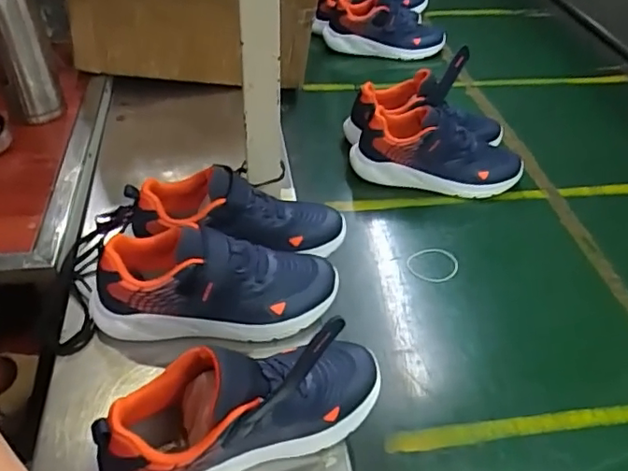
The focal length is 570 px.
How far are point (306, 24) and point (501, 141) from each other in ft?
1.22

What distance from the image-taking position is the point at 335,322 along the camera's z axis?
1.322 feet

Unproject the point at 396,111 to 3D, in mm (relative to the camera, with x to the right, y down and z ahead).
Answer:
(125, -186, 841)

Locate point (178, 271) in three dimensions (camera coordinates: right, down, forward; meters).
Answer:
(-0.126, 0.033, 0.534)

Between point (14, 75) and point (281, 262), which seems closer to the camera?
point (281, 262)

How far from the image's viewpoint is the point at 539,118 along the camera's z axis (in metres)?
1.08

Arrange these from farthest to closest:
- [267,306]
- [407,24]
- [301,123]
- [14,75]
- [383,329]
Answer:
1. [407,24]
2. [301,123]
3. [14,75]
4. [383,329]
5. [267,306]

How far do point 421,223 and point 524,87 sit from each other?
449mm

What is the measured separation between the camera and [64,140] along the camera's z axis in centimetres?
82.8

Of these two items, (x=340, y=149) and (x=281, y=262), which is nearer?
(x=281, y=262)

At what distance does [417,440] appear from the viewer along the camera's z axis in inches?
21.88

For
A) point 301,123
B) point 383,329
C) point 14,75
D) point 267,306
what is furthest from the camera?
point 301,123

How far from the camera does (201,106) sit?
3.126ft

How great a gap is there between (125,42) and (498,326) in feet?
2.91

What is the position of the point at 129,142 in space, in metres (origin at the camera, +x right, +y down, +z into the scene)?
(-0.310, -0.157, 0.959)

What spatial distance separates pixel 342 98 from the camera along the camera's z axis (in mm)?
1014

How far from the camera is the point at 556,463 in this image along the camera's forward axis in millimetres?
538

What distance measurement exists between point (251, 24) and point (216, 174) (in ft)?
0.56

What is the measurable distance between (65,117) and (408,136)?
0.51m

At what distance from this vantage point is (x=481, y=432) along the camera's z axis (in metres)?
0.56

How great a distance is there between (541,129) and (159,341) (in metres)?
0.84

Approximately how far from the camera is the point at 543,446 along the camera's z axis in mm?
549
